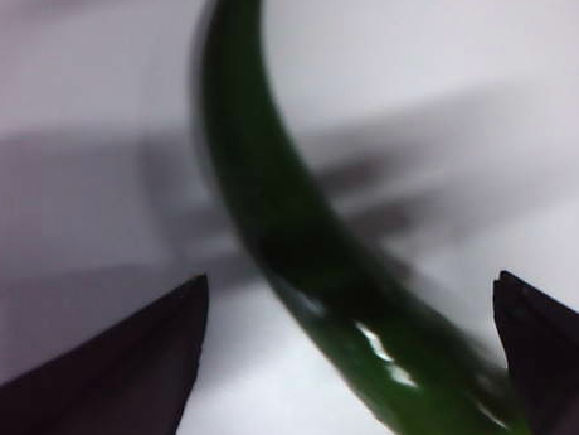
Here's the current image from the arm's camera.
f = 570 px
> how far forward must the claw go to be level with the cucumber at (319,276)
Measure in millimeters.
6 mm forward.
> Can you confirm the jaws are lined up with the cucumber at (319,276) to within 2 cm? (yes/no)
yes
